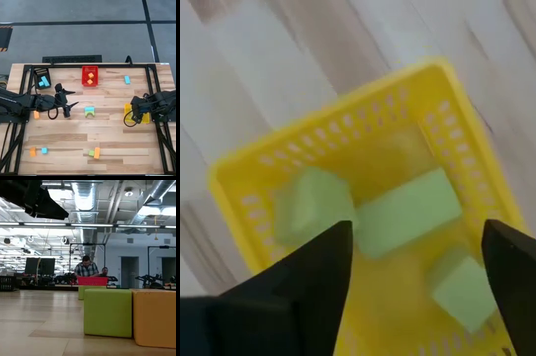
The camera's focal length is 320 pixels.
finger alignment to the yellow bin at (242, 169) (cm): 7.6 left / 0.9 up
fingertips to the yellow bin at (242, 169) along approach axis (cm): 4.2
